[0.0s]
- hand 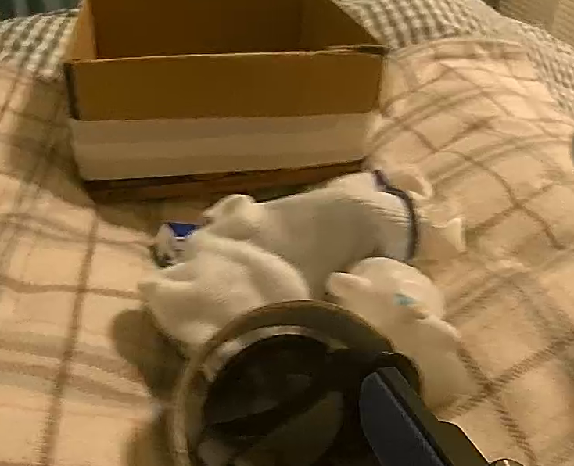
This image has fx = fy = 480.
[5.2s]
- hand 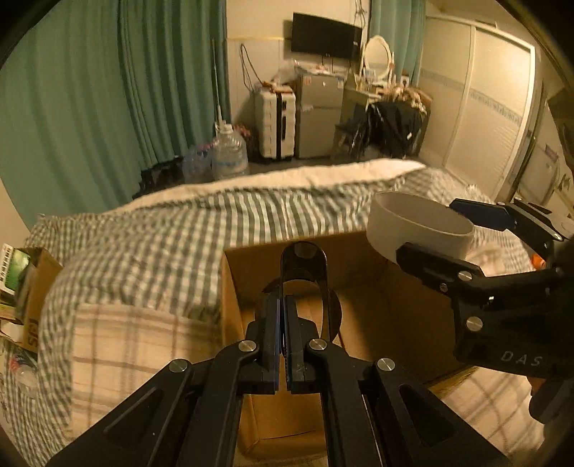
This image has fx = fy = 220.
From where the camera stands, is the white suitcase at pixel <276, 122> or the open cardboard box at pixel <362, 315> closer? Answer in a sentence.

The nearer one is the open cardboard box.

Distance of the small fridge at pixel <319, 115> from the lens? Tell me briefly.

Somewhere near 160.0 cm.

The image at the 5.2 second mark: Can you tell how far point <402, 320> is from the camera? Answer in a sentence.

It's 24.1 cm away.

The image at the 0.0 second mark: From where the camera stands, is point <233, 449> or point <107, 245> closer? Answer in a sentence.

That's point <233, 449>.

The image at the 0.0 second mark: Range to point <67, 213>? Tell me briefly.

Roughly 26.8 cm.

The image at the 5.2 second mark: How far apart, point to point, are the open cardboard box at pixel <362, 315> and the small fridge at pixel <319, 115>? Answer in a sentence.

It comes to 180.2 cm.

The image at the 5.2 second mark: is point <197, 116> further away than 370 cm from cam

no

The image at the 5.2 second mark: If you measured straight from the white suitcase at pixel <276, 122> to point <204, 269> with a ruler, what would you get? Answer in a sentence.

It's about 161.4 cm.

